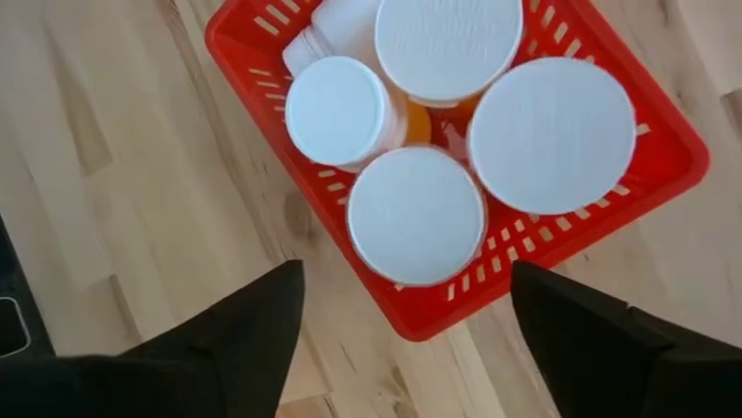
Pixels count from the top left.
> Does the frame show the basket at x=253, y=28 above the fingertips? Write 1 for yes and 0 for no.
1
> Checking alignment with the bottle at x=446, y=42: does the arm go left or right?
Right
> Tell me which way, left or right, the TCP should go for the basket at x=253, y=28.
Left
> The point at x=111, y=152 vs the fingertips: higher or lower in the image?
Higher
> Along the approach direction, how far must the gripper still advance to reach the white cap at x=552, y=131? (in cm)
Around 1.4 cm
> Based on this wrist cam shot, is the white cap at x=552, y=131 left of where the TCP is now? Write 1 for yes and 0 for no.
0
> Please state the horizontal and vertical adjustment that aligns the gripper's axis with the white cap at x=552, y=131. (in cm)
Right: 4.0 cm / up: 3.9 cm
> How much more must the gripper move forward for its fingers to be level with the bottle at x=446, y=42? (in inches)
Around 1.2 in
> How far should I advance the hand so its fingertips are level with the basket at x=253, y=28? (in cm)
Around 8.1 cm
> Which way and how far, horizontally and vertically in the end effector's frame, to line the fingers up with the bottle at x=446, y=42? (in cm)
Right: 1.1 cm / up: 6.3 cm
